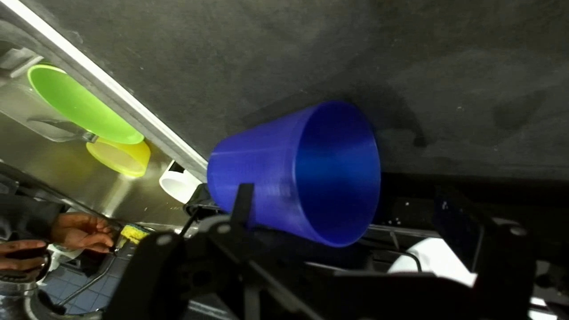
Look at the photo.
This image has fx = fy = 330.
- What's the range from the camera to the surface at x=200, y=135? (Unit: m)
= 0.284
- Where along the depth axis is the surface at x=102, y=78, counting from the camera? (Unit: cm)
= 25.6
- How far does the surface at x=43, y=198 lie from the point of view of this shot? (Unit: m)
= 0.714
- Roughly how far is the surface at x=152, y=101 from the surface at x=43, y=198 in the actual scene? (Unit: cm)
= 63.1
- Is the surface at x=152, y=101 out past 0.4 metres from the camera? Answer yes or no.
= no
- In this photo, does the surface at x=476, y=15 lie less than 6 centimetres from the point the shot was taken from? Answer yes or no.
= no
